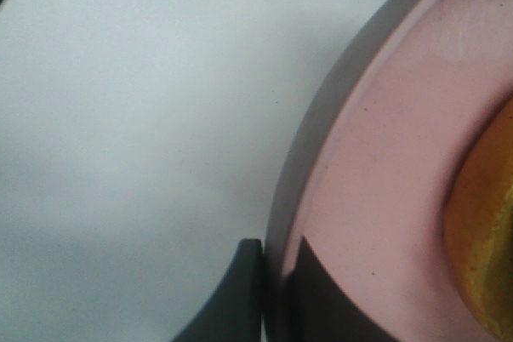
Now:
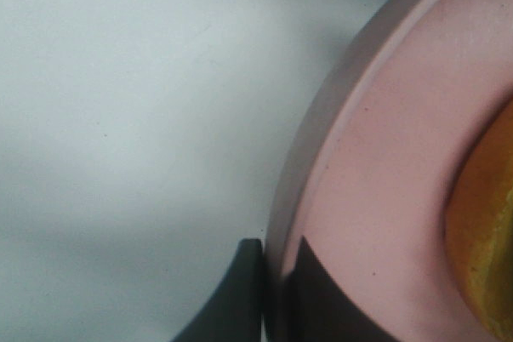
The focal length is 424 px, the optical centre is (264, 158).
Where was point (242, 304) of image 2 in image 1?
on the gripper
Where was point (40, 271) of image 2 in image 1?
[226, 213]
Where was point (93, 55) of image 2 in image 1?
[280, 36]
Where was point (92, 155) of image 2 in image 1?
[272, 119]
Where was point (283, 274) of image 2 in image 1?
on the gripper
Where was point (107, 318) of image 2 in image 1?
hidden
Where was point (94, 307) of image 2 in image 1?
hidden
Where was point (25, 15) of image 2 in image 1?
[242, 0]
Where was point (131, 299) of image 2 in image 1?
hidden
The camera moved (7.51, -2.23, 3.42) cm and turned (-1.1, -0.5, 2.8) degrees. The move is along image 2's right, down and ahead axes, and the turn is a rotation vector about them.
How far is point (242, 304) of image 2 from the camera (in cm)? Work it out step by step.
Match in image 1: it moves with the camera, so can't triangulate
Estimated depth ≈ 8.1 cm
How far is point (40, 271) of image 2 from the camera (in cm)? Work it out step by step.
Match in image 1: (226, 213)
Lens distortion: small
Without the rotation = (226, 213) rotated by (1.1, 0.5, -2.8) degrees = (232, 206)
Shift in x = 232 - 40 = 192 px
Pixels from centre = 232 - 264 = -32 px
Depth = (focal length * move right - pixels from centre * move ahead) / shift = (424 * 7.51 - (-32) * 3.42) / 192 = (3184.24 - (-109.44)) / 192 = 3293.68 / 192 = 17.2 cm
